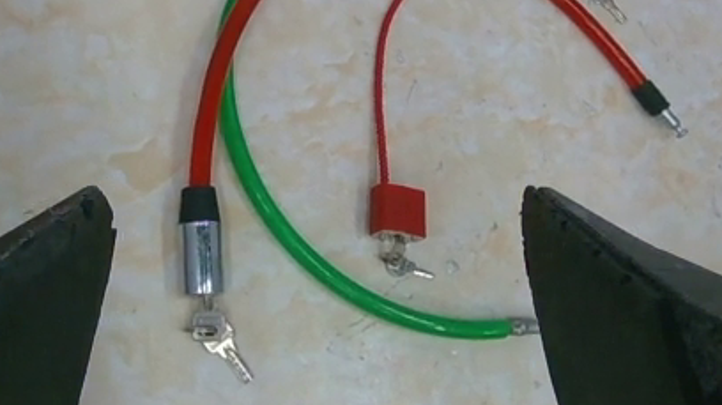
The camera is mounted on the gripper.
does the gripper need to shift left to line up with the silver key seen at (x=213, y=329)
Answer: yes
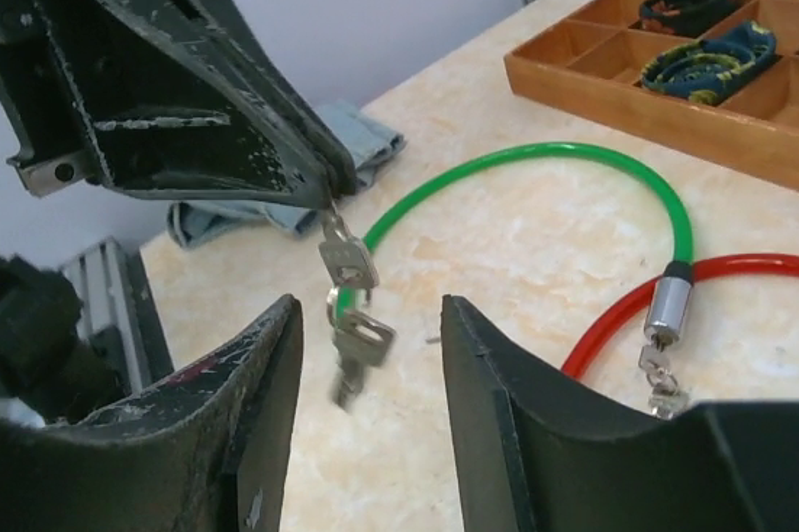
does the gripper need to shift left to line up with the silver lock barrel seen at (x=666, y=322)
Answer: no
